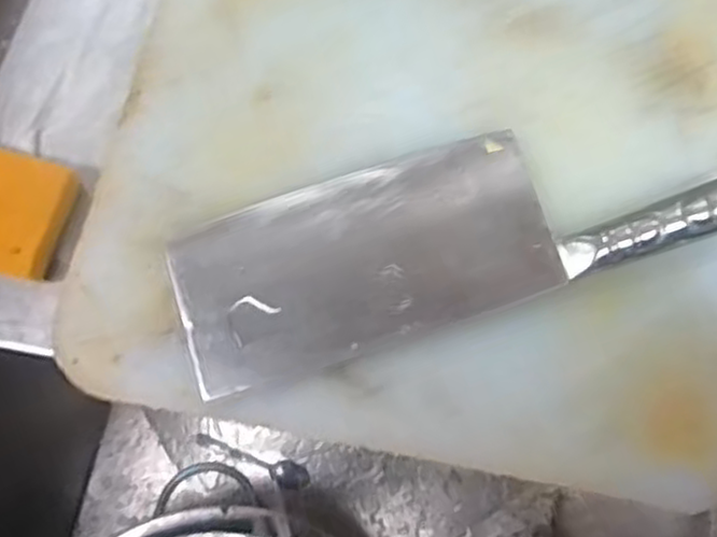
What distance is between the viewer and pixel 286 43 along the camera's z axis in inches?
18.75

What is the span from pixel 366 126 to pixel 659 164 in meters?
0.18

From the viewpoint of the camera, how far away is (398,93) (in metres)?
0.47

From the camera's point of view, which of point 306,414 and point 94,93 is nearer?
point 306,414

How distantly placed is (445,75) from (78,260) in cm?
23.8

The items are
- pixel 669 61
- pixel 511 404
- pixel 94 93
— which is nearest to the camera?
pixel 511 404

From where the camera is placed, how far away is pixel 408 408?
1.384ft

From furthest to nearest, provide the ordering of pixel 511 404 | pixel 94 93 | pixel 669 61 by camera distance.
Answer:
pixel 94 93 > pixel 669 61 > pixel 511 404

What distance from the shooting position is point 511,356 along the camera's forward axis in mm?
424

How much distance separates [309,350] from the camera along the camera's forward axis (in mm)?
433

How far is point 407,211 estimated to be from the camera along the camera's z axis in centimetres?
44.4

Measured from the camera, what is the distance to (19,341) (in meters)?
0.50

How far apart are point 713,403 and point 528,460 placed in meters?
0.11

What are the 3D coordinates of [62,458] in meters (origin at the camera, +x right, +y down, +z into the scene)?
(-0.298, 0.192, 0.845)

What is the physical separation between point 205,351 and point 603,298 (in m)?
0.22

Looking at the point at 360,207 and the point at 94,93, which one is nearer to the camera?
the point at 360,207

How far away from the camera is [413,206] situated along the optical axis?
444 mm

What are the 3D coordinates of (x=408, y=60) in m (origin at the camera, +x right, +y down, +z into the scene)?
(0.031, -0.130, 0.468)

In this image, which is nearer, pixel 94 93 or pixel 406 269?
pixel 406 269

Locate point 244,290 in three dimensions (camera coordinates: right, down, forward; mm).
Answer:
(-63, 11, 444)

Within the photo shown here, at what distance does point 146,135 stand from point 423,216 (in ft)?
0.56

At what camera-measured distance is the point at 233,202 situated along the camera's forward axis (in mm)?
461

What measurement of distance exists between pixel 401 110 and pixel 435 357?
152 mm
